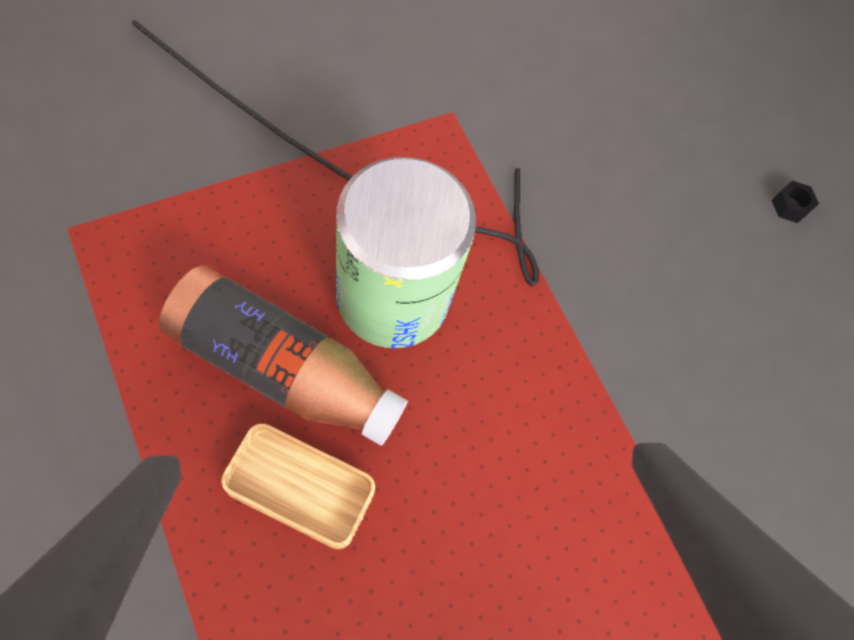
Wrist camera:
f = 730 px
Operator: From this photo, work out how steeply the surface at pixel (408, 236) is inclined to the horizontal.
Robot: 0 deg
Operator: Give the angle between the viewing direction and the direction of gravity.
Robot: 24 deg
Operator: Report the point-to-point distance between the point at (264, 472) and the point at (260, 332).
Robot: 3 inches
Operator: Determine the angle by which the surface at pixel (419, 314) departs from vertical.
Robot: 0 deg
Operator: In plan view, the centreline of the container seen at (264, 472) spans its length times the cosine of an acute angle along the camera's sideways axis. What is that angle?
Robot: 25 deg
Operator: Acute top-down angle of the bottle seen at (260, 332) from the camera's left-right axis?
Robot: 29 deg
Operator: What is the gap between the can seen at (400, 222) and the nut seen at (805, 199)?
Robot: 10 inches
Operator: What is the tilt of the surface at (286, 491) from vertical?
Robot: 90 deg
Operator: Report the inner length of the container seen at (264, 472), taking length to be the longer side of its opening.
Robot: 3 inches
